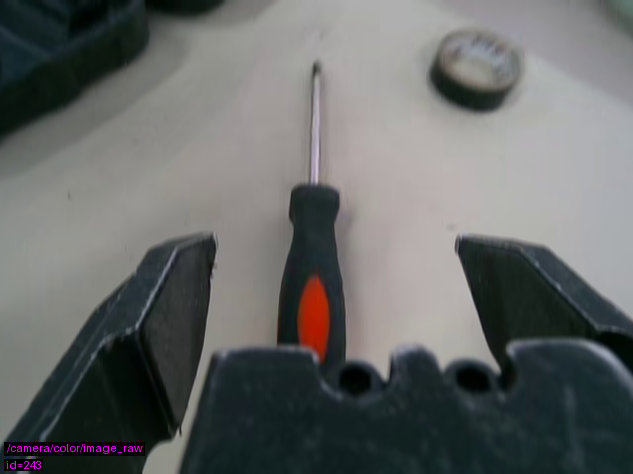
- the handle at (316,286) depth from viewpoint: 143 mm.
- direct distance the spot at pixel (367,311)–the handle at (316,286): 29 mm.
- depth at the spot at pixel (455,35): 244 mm.
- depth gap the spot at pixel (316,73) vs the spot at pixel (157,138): 39 mm.
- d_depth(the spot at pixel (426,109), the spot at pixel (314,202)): 60 mm.
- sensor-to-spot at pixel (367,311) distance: 158 mm.
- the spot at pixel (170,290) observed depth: 69 mm.
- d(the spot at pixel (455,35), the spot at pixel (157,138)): 190 mm.
